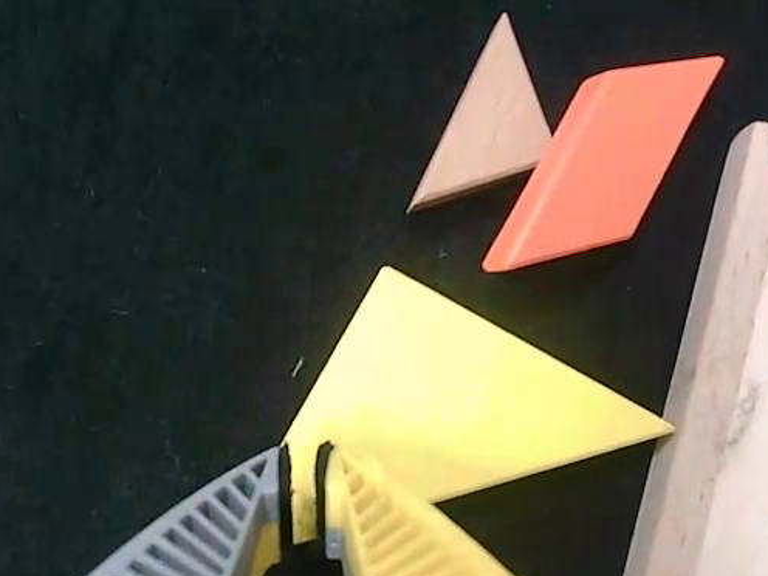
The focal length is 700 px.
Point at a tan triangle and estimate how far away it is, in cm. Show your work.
Location: (494, 138)
Endpoints: (455, 111), (541, 153)
Span in pixels = √((541 − 455)² + (153 − 111)²) = 96 px
Physical span ≈ 2.0 cm
Distance = focal length × physical span ÷ span in pixels = 700 × 2.0 ÷ 96 = 14.6 cm
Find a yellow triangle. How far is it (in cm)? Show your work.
Location: (426, 390)
Endpoints: (425, 286), (484, 487)
Span in pixels = √((484 − 425)² + (487 − 286)²) = 209 px
Physical span ≈ 4.1 cm
Distance = focal length × physical span ÷ span in pixels = 700 × 4.1 ÷ 209 = 13.7 cm
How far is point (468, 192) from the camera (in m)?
0.153
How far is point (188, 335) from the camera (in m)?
0.146
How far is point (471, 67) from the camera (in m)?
0.159
